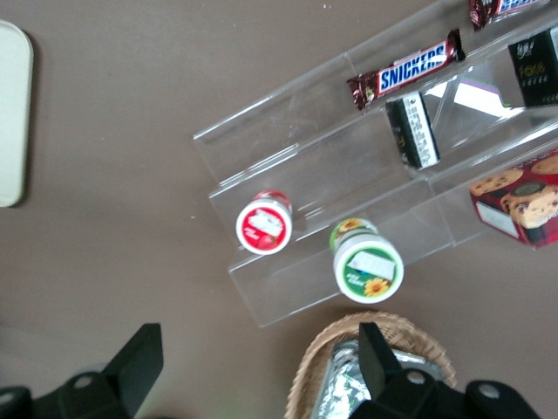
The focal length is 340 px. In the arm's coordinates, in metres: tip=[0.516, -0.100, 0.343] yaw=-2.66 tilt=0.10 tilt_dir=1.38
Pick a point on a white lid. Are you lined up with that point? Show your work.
White lid: pixel (264, 223)
Going straight down, the gripper lands at: (285, 226)
Error right in the picture ≈ -0.019 m
Error up in the picture ≈ 0.004 m
Picture right, in the arm's axes = (cos(yaw), sin(yaw)) = (cos(-2.66), sin(-2.66)) = (-0.886, -0.463)
Picture up, in the arm's axes = (-sin(yaw), cos(yaw)) = (0.463, -0.886)
Move = error right * picture right + error up * picture up = -0.019 * (-0.886, -0.463) + 0.004 * (0.463, -0.886) = (0.019, 0.005) m
Target = tip + move = (0.516, -0.100) + (0.019, 0.005) = (0.535, -0.095) m
Length of the move = sqrt(0.019^2 + 0.005^2) = 0.01965 m
Lined up (within 0.02 m)? 0.01965 < 0.02, so yes
